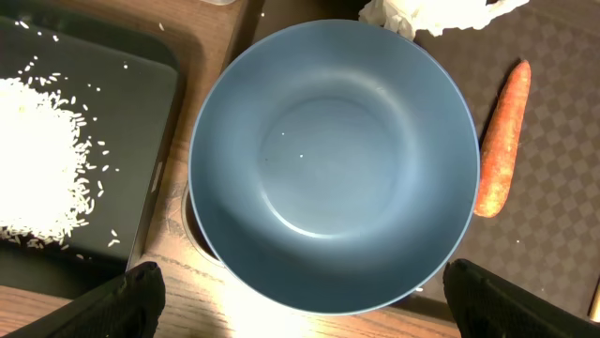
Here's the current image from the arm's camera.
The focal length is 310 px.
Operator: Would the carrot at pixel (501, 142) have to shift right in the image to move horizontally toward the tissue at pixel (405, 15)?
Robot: no
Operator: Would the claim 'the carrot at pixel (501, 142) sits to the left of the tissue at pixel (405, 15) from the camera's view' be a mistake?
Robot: yes
